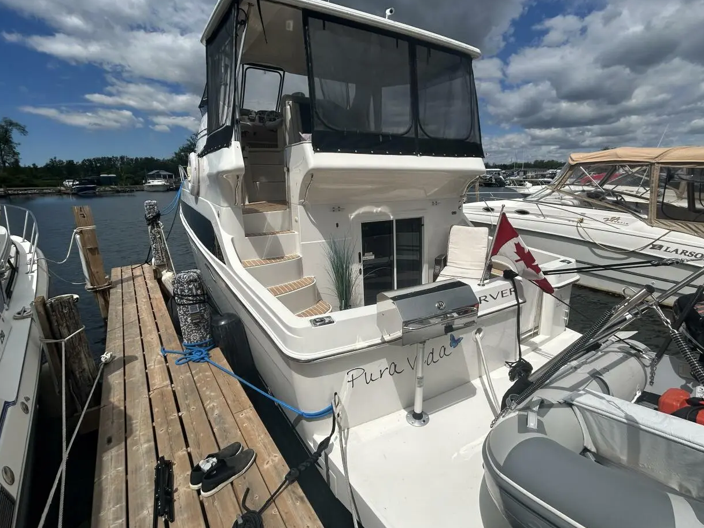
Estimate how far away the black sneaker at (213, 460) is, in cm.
223.6
